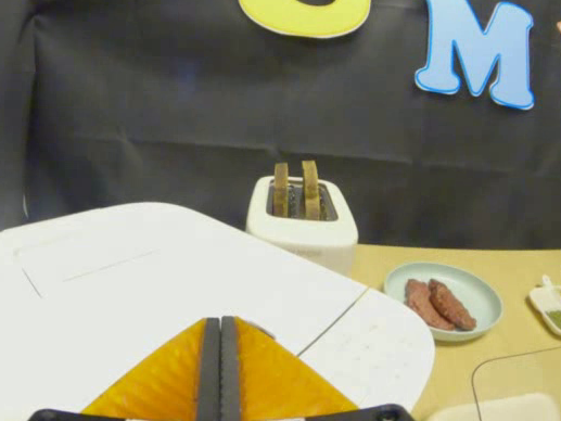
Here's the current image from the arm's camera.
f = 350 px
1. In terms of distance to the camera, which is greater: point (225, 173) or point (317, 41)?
Point (225, 173).
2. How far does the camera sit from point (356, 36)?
Roughly 0.637 m.
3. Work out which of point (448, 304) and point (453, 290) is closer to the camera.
Point (448, 304).
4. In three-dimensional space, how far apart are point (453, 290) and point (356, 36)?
Roughly 0.598 m.
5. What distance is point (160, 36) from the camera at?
Roughly 0.634 m.
